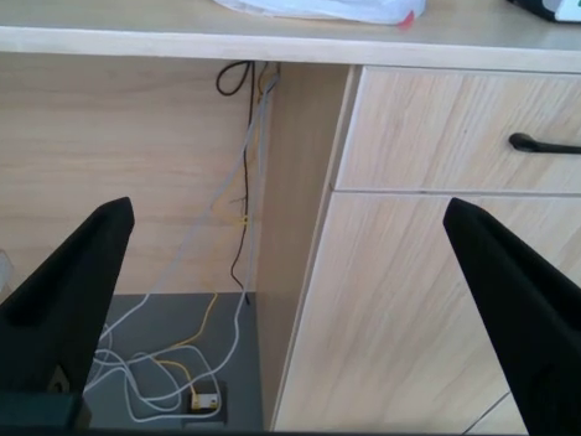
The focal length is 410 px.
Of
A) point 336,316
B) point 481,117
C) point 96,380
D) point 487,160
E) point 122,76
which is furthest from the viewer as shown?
point 96,380

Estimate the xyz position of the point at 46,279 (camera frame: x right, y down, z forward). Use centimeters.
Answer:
(-5.3, 1.3, 8.4)

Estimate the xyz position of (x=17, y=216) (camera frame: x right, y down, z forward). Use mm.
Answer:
(-674, -4, 966)

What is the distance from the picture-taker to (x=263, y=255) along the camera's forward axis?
3.189 ft

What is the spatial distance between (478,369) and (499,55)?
56.8 centimetres

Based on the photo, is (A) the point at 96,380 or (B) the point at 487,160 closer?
(B) the point at 487,160

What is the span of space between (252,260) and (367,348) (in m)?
0.56

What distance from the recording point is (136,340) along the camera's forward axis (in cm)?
109.8

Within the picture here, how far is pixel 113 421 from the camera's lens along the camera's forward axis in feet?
3.17

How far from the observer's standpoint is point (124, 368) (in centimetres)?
104.0

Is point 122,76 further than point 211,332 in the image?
No

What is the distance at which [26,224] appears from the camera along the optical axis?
986 mm

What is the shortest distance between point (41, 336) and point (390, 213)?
16.06 inches

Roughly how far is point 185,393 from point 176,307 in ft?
0.81

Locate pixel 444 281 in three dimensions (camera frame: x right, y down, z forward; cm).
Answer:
(19.8, 8.4, 54.5)

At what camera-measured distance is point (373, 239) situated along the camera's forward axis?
47.5cm

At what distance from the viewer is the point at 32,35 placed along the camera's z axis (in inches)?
11.26

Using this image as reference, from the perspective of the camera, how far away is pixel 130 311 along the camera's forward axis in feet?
3.76

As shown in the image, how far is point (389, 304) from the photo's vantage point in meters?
0.56

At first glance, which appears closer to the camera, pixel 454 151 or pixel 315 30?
pixel 315 30

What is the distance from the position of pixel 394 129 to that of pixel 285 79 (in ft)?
1.17

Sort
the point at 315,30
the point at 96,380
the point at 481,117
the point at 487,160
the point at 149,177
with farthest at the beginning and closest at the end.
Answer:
the point at 96,380 → the point at 149,177 → the point at 487,160 → the point at 481,117 → the point at 315,30

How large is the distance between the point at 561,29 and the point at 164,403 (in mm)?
1046
